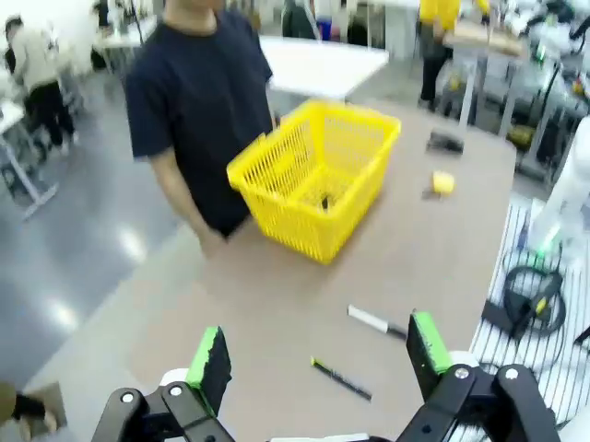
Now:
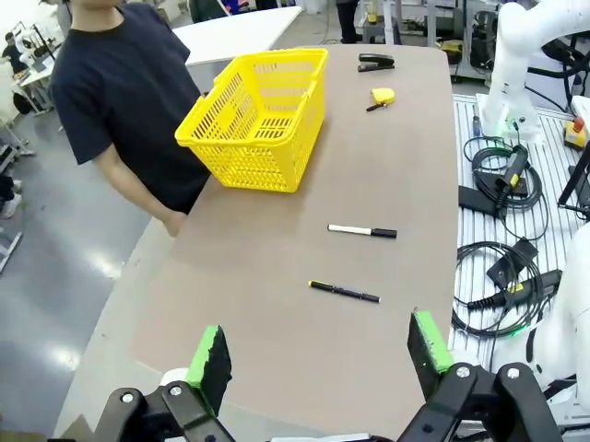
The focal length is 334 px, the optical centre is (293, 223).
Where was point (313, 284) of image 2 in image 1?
[316, 363]
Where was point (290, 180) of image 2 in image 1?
[326, 252]
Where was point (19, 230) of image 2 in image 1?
[58, 181]
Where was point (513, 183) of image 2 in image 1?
[538, 309]
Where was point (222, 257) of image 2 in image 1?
[239, 304]
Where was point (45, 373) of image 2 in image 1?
[39, 326]
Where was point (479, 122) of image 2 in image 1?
[527, 233]
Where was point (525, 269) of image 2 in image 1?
hidden
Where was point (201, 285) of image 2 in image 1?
[210, 325]
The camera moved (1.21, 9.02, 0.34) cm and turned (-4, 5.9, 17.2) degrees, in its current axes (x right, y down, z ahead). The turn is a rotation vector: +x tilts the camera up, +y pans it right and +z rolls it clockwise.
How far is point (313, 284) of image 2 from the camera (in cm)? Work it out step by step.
Same point in image 1: (316, 363)
Lens distortion: too large to triangulate
Depth by eye ≈ 60.1 cm
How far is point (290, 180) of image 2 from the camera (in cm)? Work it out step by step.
Same point in image 1: (326, 252)
Lens distortion: small
With the camera's turn undone = (326, 252) rotated by (4, -5.9, -17.2) degrees = (296, 223)
Shift in y = 223 - 180 = 43 px
Pixels from centre = 223 - 223 = 0 px
Depth = (focal length * move down - pixels from centre * move ahead) / shift = (334 * 9.02 - 0 * 0.34) / 43 = (3012.68 - 0) / 43 = 3012.68 / 43 = 70.1 cm
